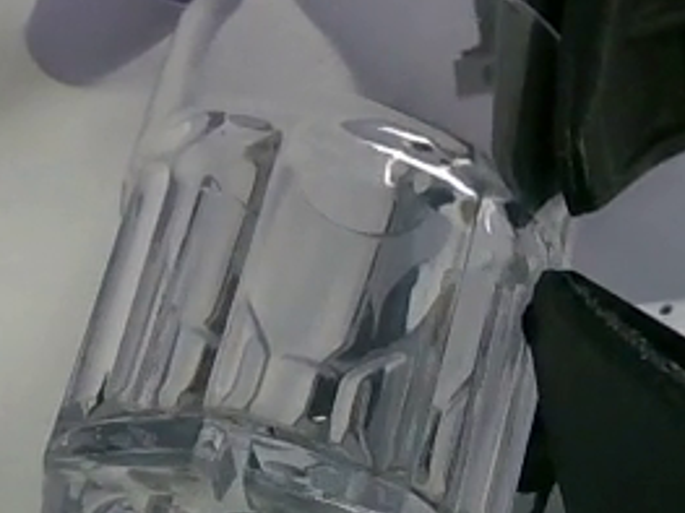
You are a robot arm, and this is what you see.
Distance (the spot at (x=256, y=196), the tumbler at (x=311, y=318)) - 1.9 cm
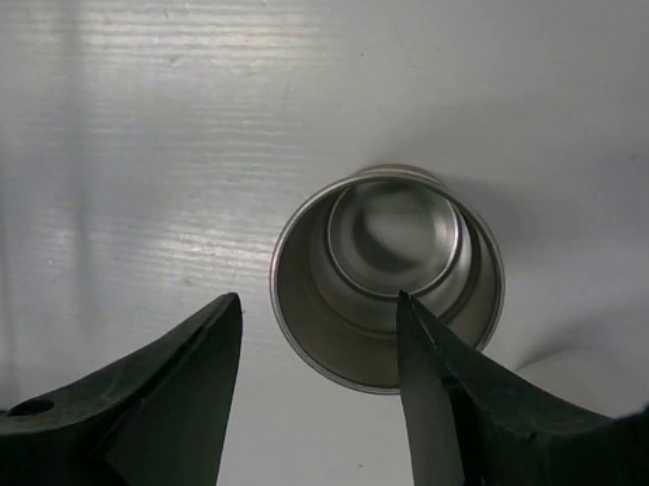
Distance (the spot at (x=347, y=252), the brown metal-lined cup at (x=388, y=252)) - 1.9 cm
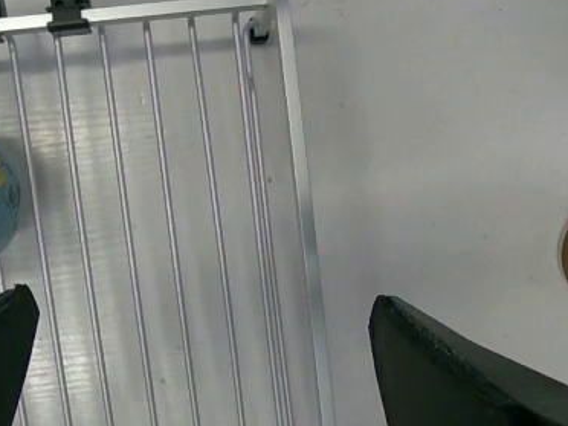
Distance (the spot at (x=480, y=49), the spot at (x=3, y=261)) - 32.6 cm
